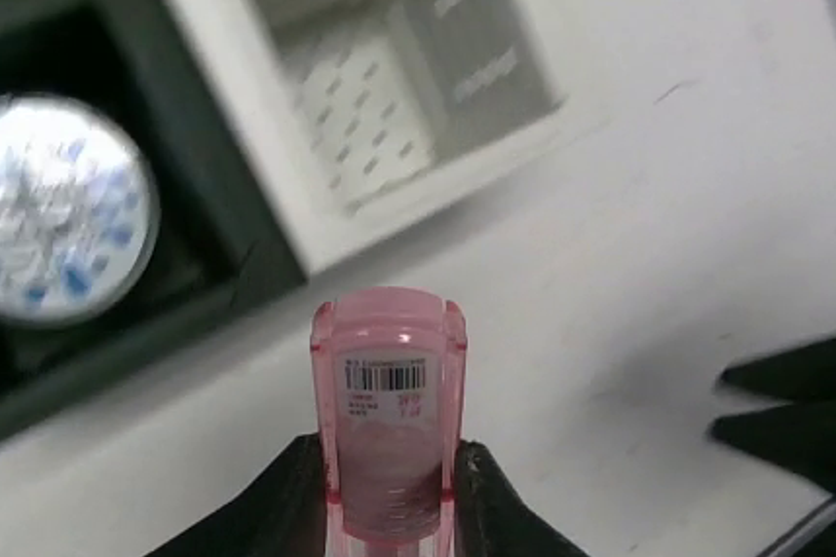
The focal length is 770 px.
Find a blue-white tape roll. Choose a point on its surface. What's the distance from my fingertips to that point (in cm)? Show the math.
Where the fingertips would meet: at (392, 457), depth ≈ 14.9 cm
Blue-white tape roll: at (36, 211), depth ≈ 21.4 cm
Ahead = object depth − fingertip depth = 21.4 − 14.9 = 6.5 cm
Right of the fingertips ≈ -10.3 cm
Down from the fingertips ≈ -6.2 cm
Total distance = √(ahead² + right² + down²) = √(6.5² + (-10.3)² + (-6.2)²) = 13.7 cm
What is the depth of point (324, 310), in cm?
12.9
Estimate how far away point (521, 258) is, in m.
0.37
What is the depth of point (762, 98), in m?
0.41
